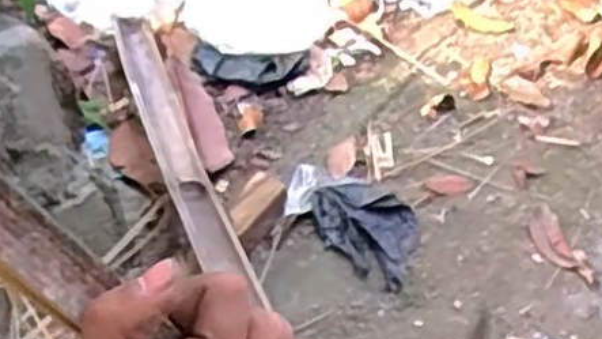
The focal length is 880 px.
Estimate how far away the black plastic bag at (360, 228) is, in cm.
132.1
